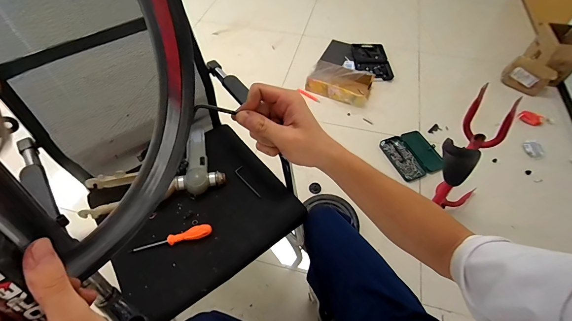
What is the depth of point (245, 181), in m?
0.837
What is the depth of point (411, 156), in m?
1.411
